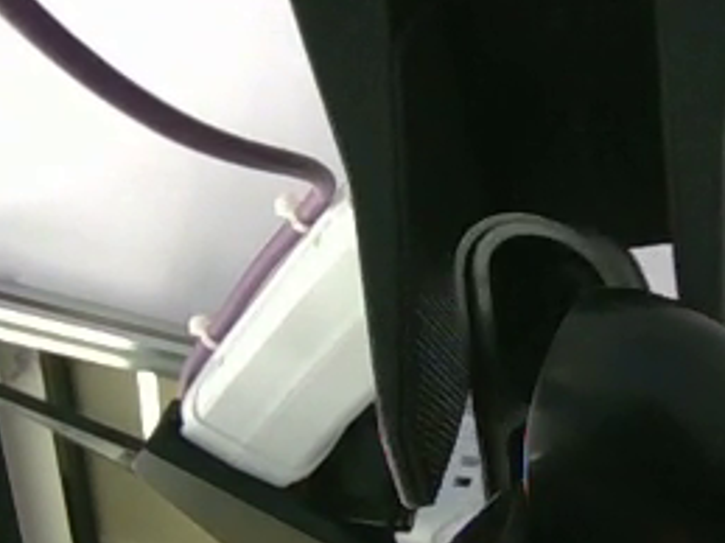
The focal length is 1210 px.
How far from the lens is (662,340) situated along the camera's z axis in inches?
4.61

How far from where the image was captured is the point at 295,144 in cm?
83.2

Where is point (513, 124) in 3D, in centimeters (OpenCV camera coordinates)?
(2.7, -2.6, 21.4)

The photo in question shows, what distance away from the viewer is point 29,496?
3691 mm

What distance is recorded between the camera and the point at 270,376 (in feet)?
1.497

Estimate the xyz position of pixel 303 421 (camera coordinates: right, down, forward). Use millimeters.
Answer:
(-20, 56, 468)

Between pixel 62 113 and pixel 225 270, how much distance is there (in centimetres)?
14.6

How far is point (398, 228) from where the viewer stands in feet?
0.546

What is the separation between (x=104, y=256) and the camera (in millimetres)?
954

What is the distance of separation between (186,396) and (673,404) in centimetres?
40.1

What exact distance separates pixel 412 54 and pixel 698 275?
0.189 ft

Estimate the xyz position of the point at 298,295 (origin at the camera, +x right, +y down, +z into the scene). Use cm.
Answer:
(-1.9, 0.8, 42.7)

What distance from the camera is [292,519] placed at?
502 mm

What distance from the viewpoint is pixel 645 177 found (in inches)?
8.37

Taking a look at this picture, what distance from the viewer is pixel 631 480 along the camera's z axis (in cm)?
11.4
